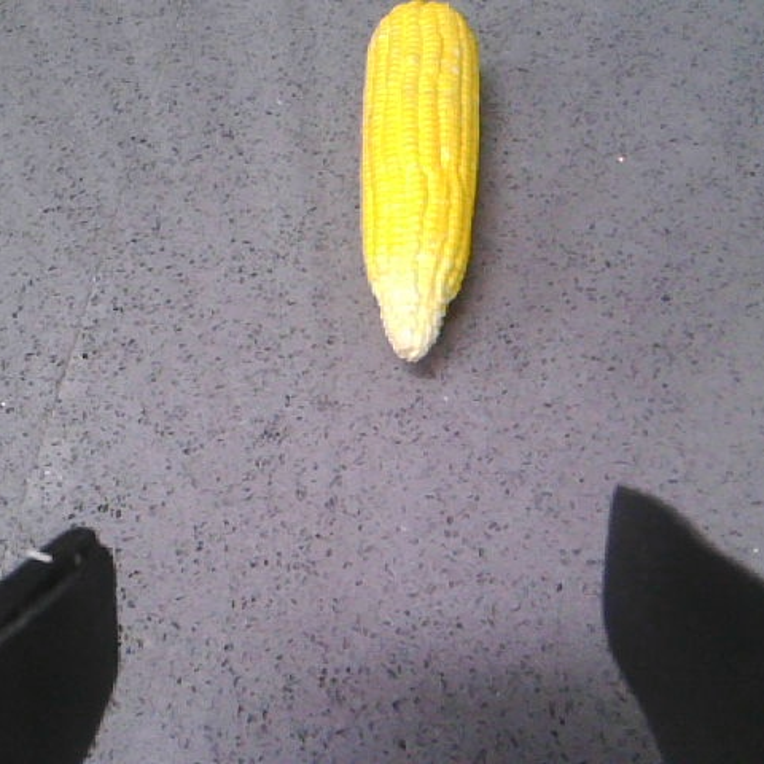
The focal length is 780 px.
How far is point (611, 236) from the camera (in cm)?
34.1
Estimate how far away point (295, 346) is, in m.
0.31
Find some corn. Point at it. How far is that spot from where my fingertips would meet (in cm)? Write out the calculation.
Where the fingertips would meet: at (370, 578), depth ≈ 11.7 cm
Corn: at (420, 107), depth ≈ 32.0 cm
Forward = object depth − fingertip depth = 32.0 − 11.7 = 20.3 cm
Right of the fingertips ≈ 2.6 cm
Down from the fingertips ≈ -13.6 cm
Total distance = √(forward² + right² + down²) = √(20.3² + 2.6² + (-13.6)²) = 24.6 cm
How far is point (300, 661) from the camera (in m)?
0.25
